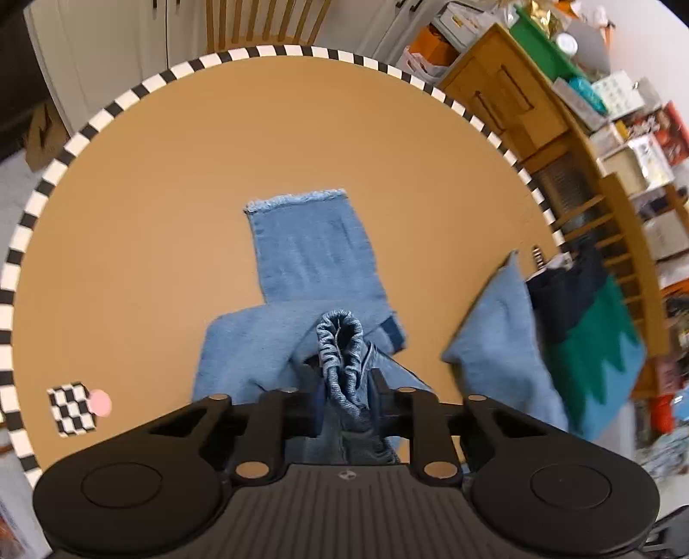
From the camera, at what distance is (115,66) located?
63.9cm

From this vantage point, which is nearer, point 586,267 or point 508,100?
point 586,267

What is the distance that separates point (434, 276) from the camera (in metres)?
0.392

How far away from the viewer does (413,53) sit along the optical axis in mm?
984

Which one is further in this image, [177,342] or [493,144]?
[493,144]

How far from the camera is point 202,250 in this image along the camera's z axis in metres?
0.303

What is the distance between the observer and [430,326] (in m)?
0.375

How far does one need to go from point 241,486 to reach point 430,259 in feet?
1.223

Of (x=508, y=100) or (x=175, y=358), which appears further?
(x=508, y=100)

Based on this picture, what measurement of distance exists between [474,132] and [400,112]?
6.37 inches

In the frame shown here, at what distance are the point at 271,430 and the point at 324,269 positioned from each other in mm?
268

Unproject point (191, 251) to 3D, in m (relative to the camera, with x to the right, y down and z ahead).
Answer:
(-0.158, -0.045, 0.299)

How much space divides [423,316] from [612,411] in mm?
368

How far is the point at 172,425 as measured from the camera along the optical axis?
7.6 cm

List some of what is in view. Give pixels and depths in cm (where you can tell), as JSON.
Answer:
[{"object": "checked marker", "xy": [71, 409]}, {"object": "round orange table", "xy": [151, 181], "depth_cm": 29.6}]

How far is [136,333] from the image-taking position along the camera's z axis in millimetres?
260

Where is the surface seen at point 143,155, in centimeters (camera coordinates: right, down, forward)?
(-23.8, -16.3, 29.6)

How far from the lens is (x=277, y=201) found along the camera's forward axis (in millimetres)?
339
